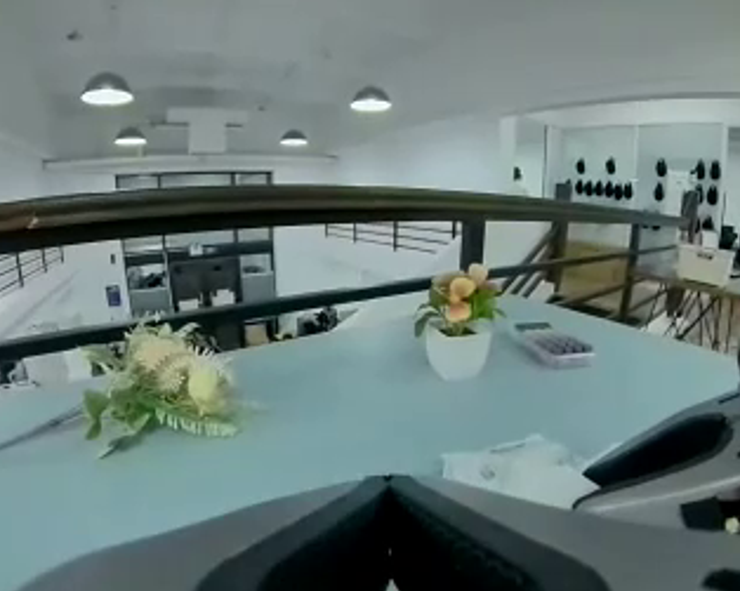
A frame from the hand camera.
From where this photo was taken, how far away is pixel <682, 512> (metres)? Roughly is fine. 0.1
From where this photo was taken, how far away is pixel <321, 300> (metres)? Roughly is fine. 0.8
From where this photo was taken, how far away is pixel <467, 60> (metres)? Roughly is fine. 3.8
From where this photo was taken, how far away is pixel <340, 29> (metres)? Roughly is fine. 3.8
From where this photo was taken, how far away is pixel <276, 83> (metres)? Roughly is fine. 5.1
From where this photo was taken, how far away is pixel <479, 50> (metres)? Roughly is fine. 3.6
